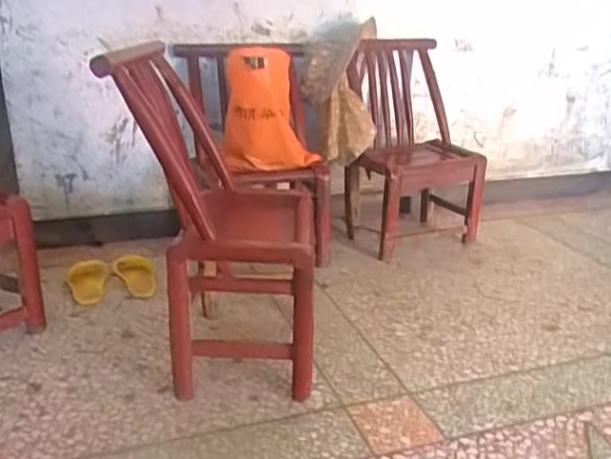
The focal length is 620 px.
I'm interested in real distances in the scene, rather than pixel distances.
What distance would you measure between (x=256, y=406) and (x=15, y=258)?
644 millimetres

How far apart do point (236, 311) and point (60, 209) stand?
0.680 metres

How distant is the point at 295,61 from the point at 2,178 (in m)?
0.970

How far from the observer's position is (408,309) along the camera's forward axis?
1.591 m

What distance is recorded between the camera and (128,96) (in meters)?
1.033

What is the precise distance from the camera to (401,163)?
6.061 ft

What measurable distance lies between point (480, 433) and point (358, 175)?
3.448 feet

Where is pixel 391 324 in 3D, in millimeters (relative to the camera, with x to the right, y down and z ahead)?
(214, 235, 1532)

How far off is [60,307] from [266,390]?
630mm

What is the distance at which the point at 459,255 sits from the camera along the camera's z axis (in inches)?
79.34

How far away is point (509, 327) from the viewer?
1.541m

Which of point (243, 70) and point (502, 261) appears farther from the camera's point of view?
point (502, 261)

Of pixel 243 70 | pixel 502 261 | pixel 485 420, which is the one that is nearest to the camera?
pixel 485 420

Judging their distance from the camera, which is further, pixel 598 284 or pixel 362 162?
pixel 362 162

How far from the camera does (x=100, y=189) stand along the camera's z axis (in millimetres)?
1886

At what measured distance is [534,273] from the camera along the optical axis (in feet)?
6.013

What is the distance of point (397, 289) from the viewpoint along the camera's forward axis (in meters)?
1.710

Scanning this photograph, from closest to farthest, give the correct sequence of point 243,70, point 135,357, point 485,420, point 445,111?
point 485,420 → point 135,357 → point 243,70 → point 445,111

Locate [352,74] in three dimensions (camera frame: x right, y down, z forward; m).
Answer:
(0.152, -0.498, 1.984)

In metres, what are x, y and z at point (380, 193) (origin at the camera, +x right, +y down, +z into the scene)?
(0.247, -0.118, 2.037)

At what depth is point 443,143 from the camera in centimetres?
217.3

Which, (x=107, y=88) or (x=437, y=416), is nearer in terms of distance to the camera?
(x=437, y=416)

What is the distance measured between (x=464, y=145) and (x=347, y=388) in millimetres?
1322
